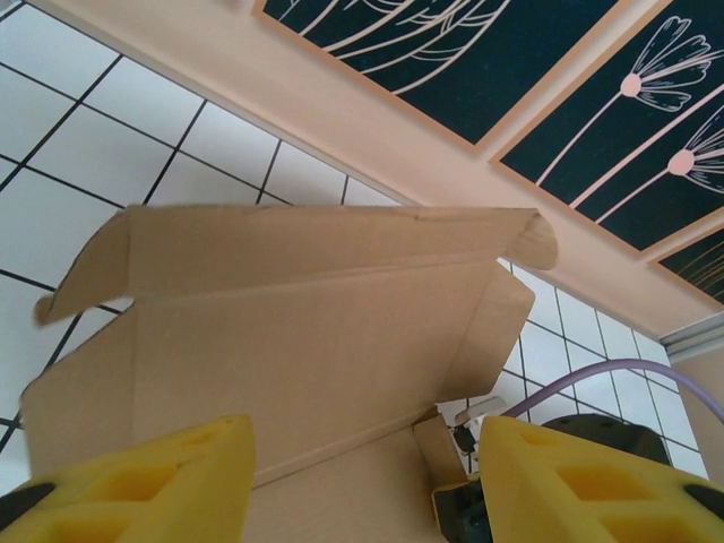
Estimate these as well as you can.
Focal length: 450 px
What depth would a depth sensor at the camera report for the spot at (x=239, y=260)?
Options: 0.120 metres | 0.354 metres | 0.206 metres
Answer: 0.206 metres
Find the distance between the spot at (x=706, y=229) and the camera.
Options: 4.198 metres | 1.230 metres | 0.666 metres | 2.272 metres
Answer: 0.666 metres
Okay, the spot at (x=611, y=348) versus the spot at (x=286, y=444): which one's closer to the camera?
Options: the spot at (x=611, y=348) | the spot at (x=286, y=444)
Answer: the spot at (x=286, y=444)
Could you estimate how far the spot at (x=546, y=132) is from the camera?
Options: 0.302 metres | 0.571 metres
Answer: 0.571 metres
